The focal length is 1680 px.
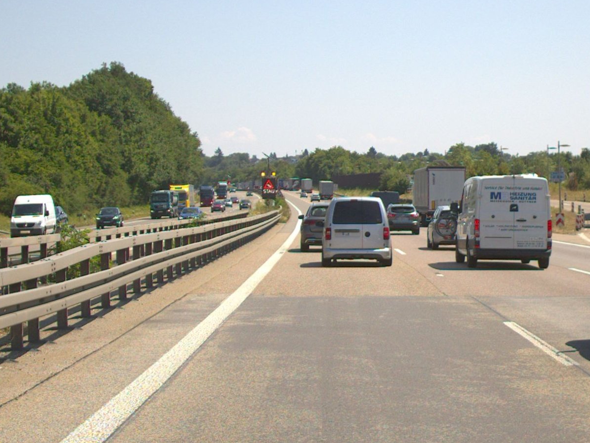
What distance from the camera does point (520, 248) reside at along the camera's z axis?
39.7 m

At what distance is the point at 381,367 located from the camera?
15621 mm

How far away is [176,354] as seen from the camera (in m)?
17.3

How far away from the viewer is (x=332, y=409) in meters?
12.6

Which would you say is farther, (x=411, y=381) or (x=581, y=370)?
(x=581, y=370)

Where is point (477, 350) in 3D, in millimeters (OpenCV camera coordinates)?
(1902, 1339, 17515)

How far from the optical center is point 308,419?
11.9 m

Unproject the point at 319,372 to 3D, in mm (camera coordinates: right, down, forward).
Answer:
(220, 1363, 15286)

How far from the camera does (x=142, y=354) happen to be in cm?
1752

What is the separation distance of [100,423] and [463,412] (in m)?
2.62

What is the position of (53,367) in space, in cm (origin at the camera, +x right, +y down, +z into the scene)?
(-230, 139, 1620)

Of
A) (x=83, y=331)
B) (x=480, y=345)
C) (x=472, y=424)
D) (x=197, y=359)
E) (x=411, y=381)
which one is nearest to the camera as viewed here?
(x=472, y=424)

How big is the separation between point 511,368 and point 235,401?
11.7ft

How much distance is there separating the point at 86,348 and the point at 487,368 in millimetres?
4883

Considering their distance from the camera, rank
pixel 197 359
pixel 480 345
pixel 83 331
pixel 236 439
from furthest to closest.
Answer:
pixel 83 331, pixel 480 345, pixel 197 359, pixel 236 439

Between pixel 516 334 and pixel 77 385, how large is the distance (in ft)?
21.9

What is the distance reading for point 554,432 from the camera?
11.2 m

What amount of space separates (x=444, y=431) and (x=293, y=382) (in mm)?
3295

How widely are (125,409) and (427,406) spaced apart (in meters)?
2.26

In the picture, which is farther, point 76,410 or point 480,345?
point 480,345

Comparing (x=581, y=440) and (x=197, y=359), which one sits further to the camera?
(x=197, y=359)

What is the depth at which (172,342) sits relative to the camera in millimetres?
18808

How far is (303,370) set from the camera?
15481 millimetres
